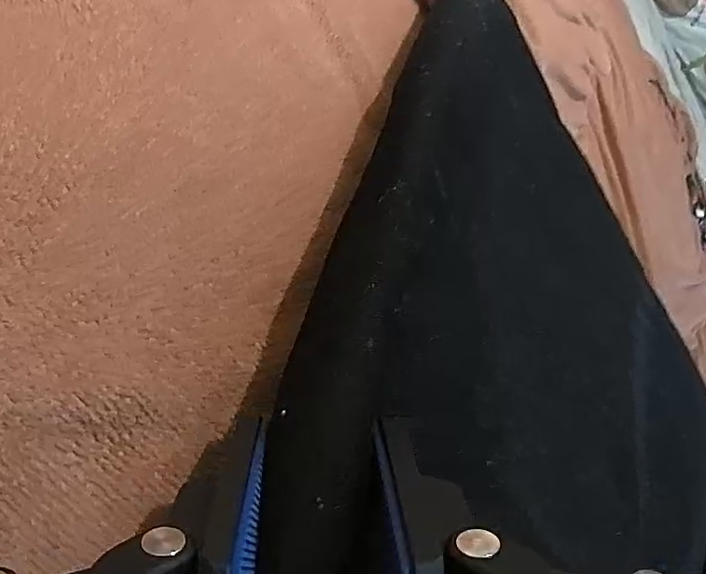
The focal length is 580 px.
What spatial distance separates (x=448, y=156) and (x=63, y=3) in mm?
122

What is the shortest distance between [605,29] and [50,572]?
0.64m

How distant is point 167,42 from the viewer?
130 mm

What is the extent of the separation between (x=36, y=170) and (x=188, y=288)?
0.139ft

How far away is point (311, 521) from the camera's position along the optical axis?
0.349 feet

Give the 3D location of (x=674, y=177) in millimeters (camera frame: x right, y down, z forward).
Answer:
(415, -138, 640)

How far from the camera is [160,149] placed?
0.405 ft

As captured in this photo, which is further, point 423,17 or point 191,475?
point 423,17

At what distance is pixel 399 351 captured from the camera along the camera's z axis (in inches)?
5.52

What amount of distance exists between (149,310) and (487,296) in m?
0.11

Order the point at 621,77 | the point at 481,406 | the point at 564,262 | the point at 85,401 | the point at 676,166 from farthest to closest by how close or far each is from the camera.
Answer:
the point at 676,166 > the point at 621,77 > the point at 564,262 > the point at 481,406 > the point at 85,401

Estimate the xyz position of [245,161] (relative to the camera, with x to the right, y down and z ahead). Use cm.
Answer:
(-2.7, -3.3, 14.3)

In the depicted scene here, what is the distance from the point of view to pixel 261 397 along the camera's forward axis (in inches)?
5.19

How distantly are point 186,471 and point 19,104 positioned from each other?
0.279 feet

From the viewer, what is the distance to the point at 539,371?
19.2 cm

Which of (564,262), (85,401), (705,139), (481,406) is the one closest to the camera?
(85,401)

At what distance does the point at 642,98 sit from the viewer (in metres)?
0.59

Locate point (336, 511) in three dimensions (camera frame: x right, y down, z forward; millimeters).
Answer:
(-3, 46, 111)

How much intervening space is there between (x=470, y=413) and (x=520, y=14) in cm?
31.0

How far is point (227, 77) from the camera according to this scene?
14.4cm

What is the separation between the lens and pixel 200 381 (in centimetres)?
12.1

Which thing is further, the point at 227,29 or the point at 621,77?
the point at 621,77

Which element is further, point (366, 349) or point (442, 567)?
point (366, 349)
